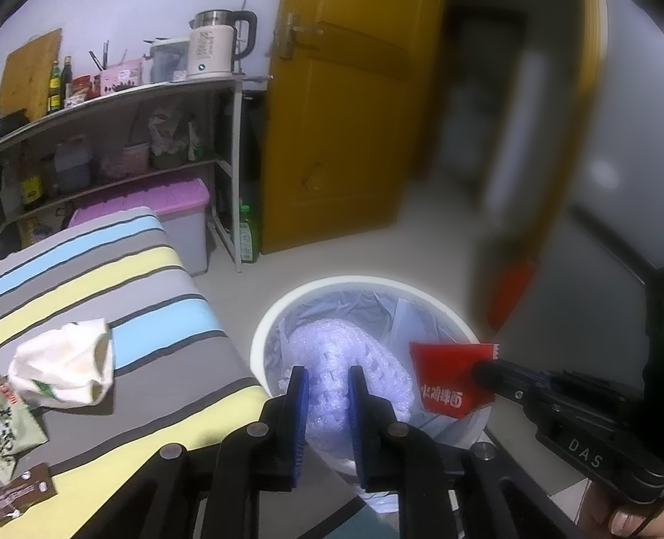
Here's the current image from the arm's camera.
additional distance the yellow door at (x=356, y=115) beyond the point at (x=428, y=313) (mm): 737
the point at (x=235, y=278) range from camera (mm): 1062
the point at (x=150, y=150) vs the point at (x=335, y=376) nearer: point at (x=335, y=376)
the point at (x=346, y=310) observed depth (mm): 366
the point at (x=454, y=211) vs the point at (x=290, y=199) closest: point at (x=290, y=199)
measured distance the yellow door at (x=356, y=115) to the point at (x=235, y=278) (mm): 829
